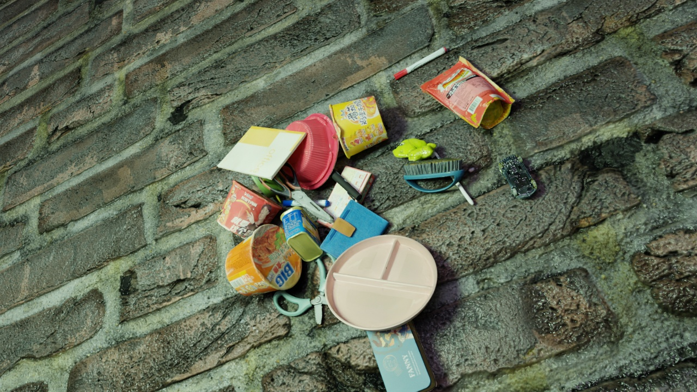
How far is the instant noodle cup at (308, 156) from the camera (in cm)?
122.1
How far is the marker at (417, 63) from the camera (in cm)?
127.5
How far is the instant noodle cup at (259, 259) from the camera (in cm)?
112.2
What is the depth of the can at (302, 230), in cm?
112.9
